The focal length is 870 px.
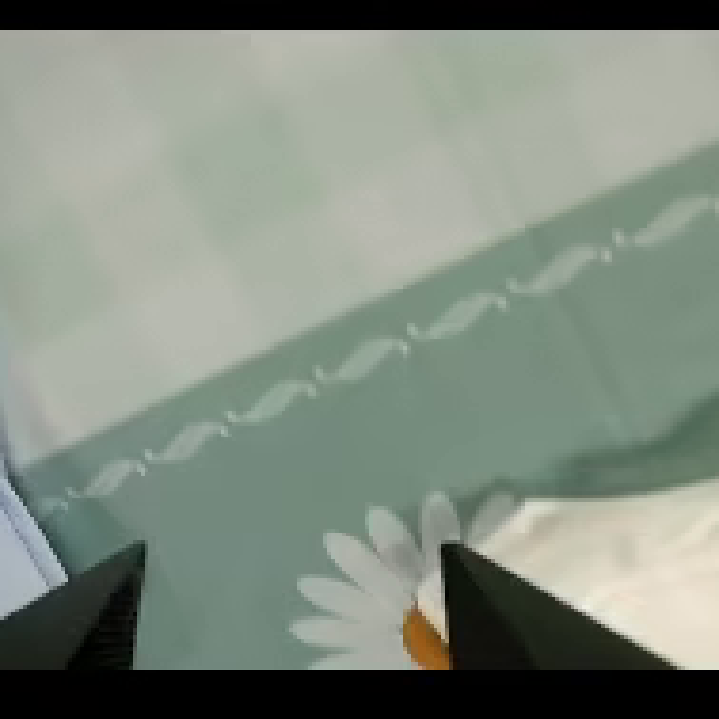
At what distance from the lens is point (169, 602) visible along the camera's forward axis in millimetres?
351

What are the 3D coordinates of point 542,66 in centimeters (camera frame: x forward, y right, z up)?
(29.7, 5.9, 9.6)

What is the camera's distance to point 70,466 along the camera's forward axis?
0.34 m

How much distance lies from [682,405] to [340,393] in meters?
0.12

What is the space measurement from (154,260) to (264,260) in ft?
0.13

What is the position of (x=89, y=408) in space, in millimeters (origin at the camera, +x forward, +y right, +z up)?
(329, -104, -19)

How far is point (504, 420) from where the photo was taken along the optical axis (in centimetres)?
32.6

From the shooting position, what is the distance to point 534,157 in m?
0.30

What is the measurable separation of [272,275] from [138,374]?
0.06m

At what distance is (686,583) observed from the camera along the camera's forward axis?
339 millimetres

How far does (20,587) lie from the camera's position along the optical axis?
13.92 inches

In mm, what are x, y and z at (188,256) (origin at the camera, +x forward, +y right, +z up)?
(313, -62, 37)

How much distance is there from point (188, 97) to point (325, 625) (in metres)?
0.21

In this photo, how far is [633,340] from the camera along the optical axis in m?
0.32

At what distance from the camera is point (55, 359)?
0.32 m

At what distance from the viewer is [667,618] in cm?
34.4

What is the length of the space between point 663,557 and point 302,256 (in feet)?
0.58

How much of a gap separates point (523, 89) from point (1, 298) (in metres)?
0.20
